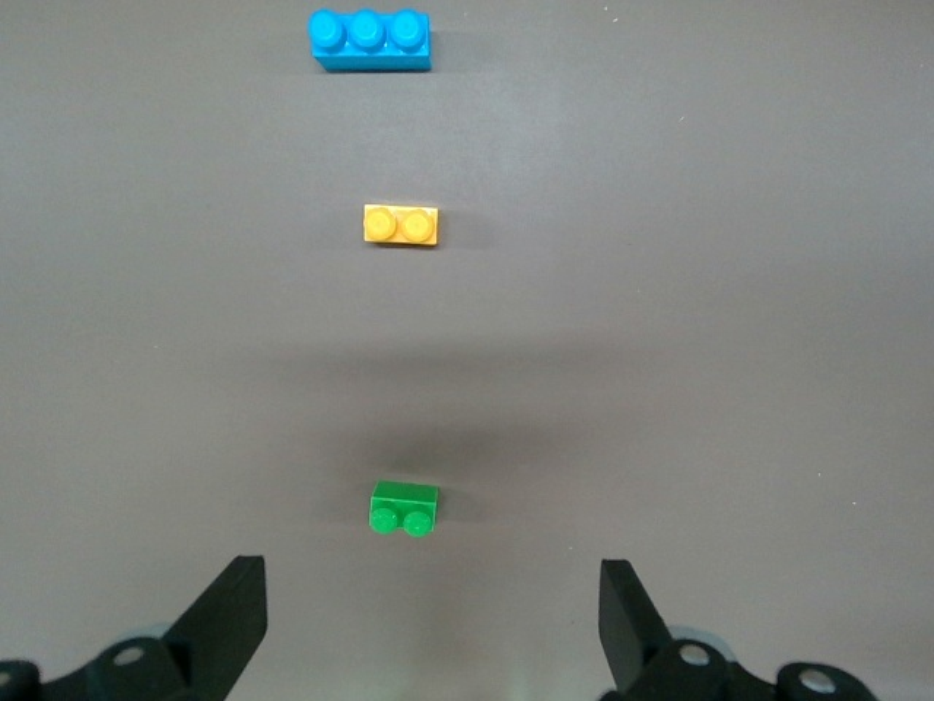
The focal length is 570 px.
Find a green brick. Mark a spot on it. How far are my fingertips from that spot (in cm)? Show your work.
Where the fingertips would meet: pixel (436, 570), depth ≈ 16.4 cm
Green brick: pixel (400, 504), depth ≈ 53.9 cm
Forward = object depth - fingertip depth = 53.9 - 16.4 = 37.5 cm
Right of the fingertips ≈ -5.7 cm
Down from the fingertips ≈ 7.8 cm
Distance = sqrt(forward^2 + right^2 + down^2) = sqrt(37.5^2 + (-5.7)^2 + 7.8^2) = 38.7 cm
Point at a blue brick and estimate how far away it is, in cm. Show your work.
Position in the image: (365, 40)
Edges: (311, 40), (429, 40)
Size in the image = 429 - 311 = 118 px
Actual size ≈ 9.2 cm
Depth = focal length * actual size / size in the image = 570 * 9.2 / 118 = 44.4 cm
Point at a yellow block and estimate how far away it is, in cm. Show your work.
Position in the image: (387, 222)
Edges: (363, 223), (436, 226)
Size in the image = sqrt((436 - 363)^2 + (226 - 223)^2) = 73 px
Actual size ≈ 6.1 cm
Depth = focal length * actual size / size in the image = 570 * 6.1 / 73 = 47.6 cm
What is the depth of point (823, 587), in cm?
61.2
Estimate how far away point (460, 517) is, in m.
0.59
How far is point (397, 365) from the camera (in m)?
0.55
